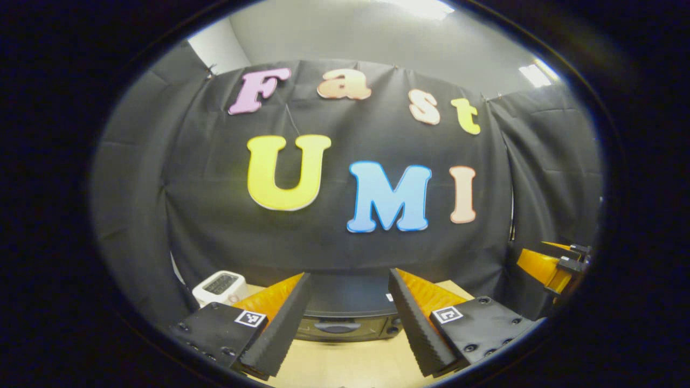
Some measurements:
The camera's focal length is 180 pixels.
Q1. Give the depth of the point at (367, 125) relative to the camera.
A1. About 24.2 in

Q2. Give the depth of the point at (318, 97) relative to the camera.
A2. About 22.8 in

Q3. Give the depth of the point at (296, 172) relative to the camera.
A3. About 23.3 in

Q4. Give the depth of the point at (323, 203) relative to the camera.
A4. About 24.2 in

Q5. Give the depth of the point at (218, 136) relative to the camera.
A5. About 20.8 in

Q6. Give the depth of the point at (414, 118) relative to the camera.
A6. About 25.3 in

